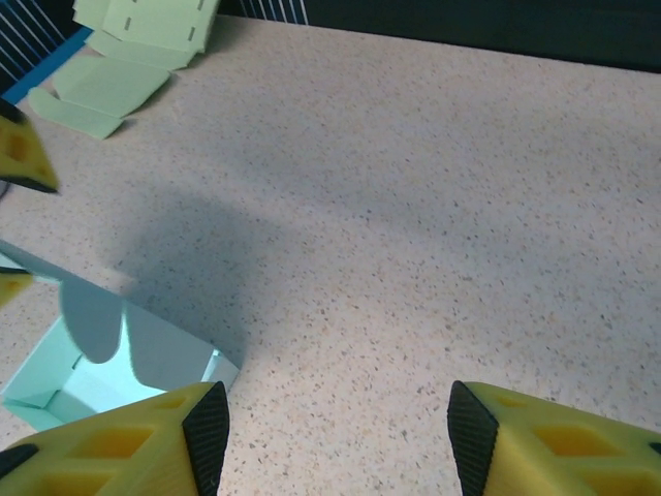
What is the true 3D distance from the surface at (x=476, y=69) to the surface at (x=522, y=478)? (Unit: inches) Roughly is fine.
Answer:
Roughly 19 in.
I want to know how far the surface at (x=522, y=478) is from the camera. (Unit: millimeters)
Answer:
Roughly 60 mm.
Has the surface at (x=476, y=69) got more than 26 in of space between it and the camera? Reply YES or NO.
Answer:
NO.
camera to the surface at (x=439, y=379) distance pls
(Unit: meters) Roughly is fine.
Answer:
Roughly 0.29 m.
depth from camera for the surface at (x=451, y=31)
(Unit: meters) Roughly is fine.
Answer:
Roughly 0.47 m.
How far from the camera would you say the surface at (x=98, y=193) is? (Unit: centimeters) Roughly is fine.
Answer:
Roughly 47 cm.
